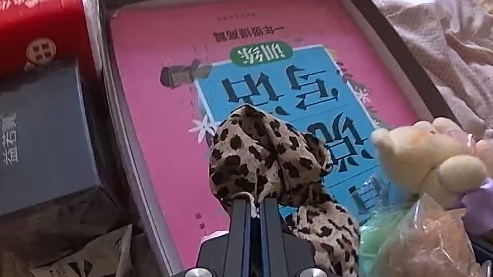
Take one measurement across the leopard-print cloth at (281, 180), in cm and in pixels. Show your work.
Physical size ≈ 6.7 cm
Opposite edges: (211, 141), (356, 223)
Size in pixels = sqrt((356 - 211)^2 + (223 - 141)^2) = 167 px
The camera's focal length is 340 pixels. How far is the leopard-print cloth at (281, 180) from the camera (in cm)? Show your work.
Distance from the camera = focal length * physical size / size in pixels = 340 * 6.7 / 167 = 13.6 cm
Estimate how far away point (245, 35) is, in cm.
25.7
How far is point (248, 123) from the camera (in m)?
0.136
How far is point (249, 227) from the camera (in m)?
0.102
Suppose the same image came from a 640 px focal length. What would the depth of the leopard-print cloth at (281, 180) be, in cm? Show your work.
Distance from the camera = focal length * physical size / size in pixels = 640 * 6.7 / 167 = 25.7 cm
